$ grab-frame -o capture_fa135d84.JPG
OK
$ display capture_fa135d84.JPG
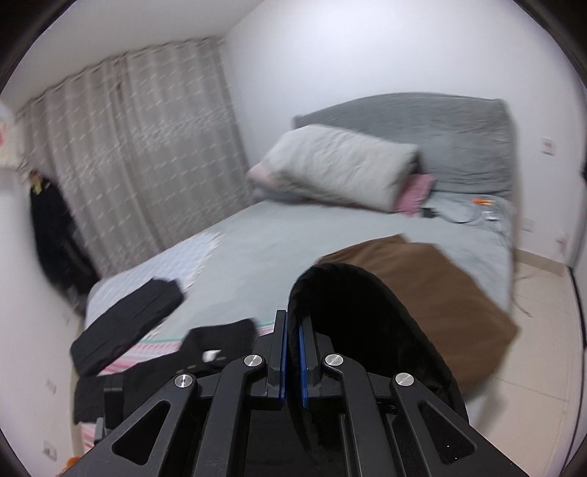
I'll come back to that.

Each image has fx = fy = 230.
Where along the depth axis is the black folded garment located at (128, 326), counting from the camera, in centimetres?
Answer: 67 cm
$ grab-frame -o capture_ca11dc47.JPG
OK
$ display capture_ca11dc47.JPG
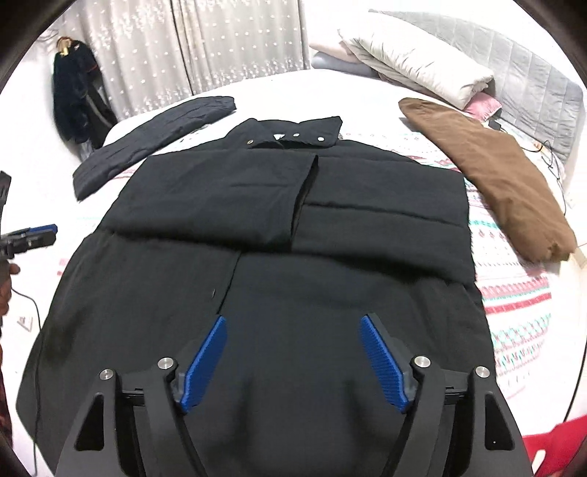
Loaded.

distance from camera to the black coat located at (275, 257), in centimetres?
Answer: 24 cm
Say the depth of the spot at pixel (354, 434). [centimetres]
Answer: 13 cm
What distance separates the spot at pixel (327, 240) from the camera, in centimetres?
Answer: 24 cm
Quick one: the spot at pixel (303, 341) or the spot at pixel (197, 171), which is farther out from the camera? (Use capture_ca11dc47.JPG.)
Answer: The spot at pixel (197, 171)
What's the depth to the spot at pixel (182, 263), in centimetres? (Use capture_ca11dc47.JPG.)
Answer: 24 cm
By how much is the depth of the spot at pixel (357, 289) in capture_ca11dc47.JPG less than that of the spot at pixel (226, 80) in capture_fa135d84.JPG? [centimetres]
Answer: 182 cm
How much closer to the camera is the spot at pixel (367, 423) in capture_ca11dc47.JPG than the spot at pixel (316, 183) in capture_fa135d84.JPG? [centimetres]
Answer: 115 cm
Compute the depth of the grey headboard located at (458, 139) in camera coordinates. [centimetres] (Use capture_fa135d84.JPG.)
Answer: 91 cm
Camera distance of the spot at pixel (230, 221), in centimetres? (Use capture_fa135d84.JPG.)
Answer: 157 cm
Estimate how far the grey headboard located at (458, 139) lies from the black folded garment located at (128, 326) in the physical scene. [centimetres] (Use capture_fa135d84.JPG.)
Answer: 184 cm
